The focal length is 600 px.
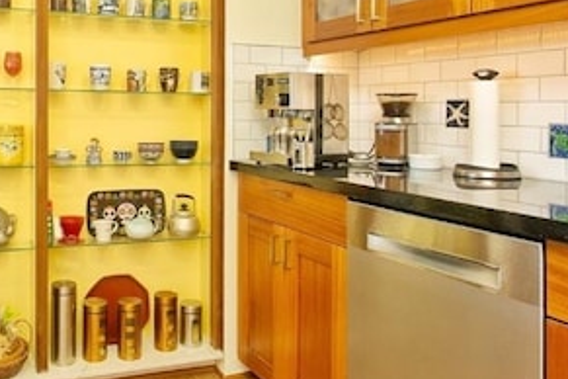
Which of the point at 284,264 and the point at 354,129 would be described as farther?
the point at 354,129

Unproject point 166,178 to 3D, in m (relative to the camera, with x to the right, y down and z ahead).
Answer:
(-0.56, -0.05, 2.82)

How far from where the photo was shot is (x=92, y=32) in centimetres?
256

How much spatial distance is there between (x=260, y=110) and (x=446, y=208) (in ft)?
4.20

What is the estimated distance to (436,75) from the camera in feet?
8.24

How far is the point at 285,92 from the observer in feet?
8.17

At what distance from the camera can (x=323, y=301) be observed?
7.14 ft

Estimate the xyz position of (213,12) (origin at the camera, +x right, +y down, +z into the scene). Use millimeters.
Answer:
(-314, -793, 2612)

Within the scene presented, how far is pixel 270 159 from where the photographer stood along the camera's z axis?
2601mm

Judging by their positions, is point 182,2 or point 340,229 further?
point 182,2

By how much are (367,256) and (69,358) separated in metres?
1.38

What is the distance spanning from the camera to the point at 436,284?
1715mm

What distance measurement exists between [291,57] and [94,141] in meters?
1.00

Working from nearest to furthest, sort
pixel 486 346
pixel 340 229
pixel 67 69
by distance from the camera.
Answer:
pixel 486 346, pixel 340 229, pixel 67 69

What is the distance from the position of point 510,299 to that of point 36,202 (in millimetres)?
1732

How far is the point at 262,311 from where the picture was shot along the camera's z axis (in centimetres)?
257

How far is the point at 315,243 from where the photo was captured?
2.20 meters

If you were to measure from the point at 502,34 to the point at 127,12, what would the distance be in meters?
1.49

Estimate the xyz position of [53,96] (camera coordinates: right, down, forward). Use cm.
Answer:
(-102, -41, 250)

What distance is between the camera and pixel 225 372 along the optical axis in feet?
8.97

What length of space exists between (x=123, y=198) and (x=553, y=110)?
171 centimetres

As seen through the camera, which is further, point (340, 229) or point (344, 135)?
point (344, 135)

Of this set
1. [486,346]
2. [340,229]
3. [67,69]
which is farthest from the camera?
[67,69]
